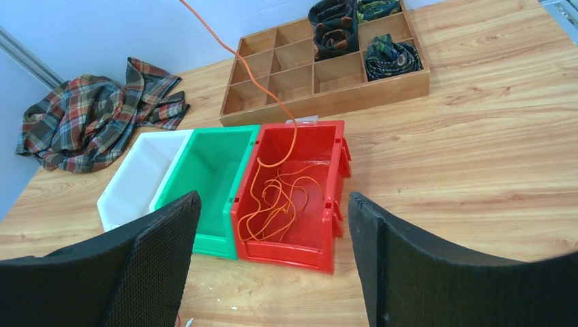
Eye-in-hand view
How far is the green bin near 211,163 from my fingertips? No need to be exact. 14 in in a straight line.
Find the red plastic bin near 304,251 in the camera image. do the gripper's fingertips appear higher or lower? In the camera image, the gripper's fingertips appear higher than the red plastic bin near 304,251.
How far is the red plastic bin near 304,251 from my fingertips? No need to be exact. 8 in in a straight line.
